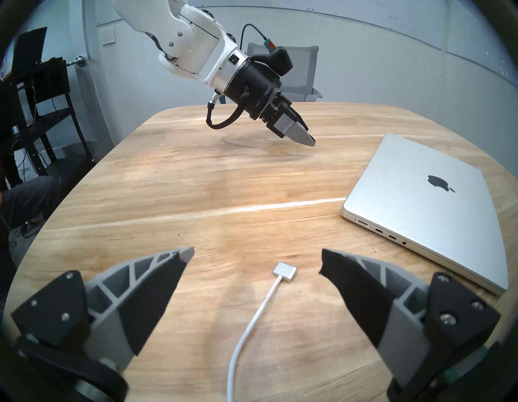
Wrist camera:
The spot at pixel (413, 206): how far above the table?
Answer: 1.7 centimetres
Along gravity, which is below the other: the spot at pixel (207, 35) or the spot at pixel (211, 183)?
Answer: The spot at pixel (211, 183)
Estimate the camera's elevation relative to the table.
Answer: 16.0 centimetres
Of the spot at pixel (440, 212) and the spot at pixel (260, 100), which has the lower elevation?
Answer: The spot at pixel (440, 212)
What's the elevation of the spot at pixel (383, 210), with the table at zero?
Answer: 1.7 centimetres
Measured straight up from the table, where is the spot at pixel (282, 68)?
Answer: 13.2 centimetres
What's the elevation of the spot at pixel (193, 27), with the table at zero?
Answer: 19.1 centimetres
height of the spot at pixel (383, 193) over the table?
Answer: 1.7 centimetres
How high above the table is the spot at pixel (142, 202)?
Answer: 0.0 centimetres
